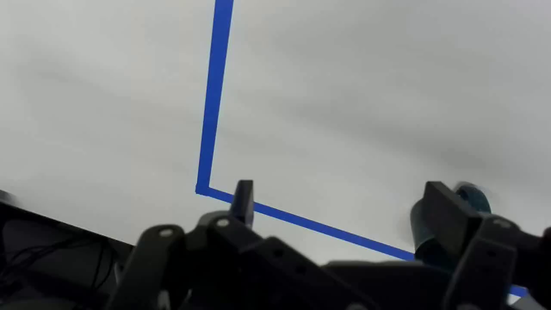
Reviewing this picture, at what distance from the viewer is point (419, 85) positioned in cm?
40.5

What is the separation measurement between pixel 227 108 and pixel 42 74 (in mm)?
322

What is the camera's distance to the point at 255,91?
1.503ft

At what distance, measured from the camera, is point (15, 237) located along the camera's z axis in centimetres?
82.4

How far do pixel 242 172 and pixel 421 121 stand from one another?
292mm

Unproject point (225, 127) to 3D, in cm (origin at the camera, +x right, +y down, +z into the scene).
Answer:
(-8.3, -4.6, 50.3)

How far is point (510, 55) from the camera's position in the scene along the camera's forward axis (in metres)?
0.365

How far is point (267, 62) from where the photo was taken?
43.1 cm

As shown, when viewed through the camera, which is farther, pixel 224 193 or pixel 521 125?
pixel 224 193

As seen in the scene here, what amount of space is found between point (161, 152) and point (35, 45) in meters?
0.250

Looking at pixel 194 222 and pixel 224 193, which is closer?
pixel 224 193

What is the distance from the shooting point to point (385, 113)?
0.436 metres

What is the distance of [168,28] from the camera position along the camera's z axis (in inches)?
17.06

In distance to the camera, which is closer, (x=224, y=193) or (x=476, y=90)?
(x=476, y=90)

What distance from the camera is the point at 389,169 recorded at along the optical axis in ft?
1.586

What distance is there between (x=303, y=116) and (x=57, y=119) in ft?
1.484

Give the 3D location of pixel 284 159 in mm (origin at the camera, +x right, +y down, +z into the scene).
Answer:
(12, 6, 514)
